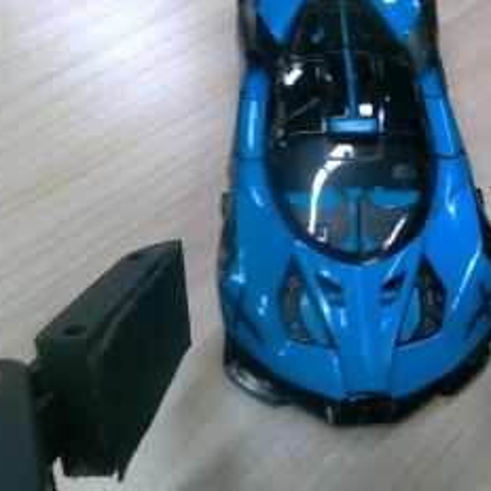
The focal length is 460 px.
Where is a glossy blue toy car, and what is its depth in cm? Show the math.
Pixel: (360, 263)
Opposite edges: (223, 203), (481, 203)
Size in the image = 481 - 223 = 258 px
Physical size: about 6.4 cm
Depth = focal length * physical size / size in the image = 460 * 6.4 / 258 = 11.4 cm
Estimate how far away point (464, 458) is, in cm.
10.7
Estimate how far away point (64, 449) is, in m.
0.065
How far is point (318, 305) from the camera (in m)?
0.103
